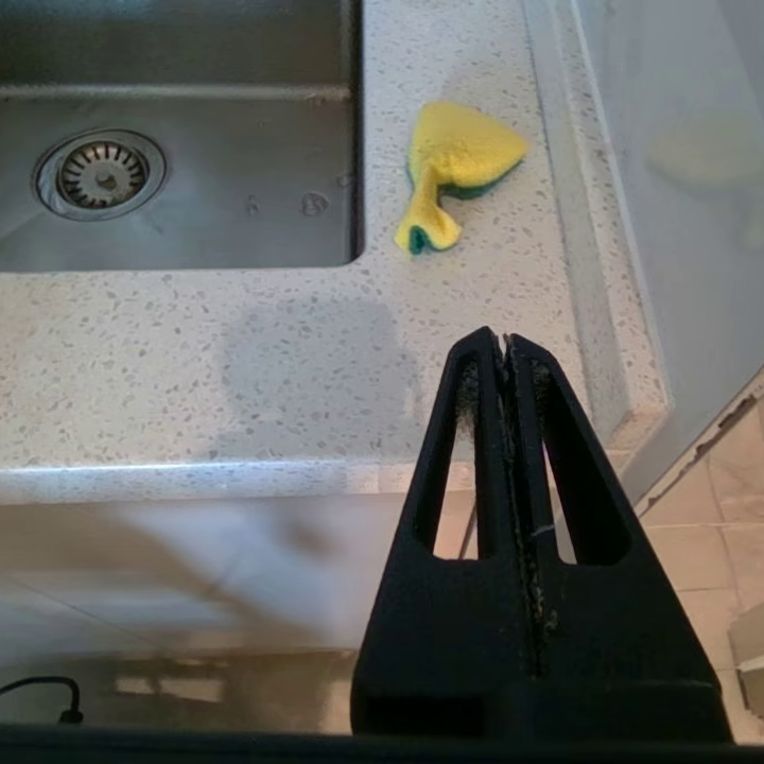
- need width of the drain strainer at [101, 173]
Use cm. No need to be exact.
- Looks like 12 centimeters.
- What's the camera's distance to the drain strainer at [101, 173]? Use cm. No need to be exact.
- It's roughly 64 centimeters from the lens.
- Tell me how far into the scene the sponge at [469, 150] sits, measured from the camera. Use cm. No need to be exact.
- About 35 centimeters from the camera.
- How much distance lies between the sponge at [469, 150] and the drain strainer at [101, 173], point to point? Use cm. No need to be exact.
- Roughly 44 centimeters in a straight line.
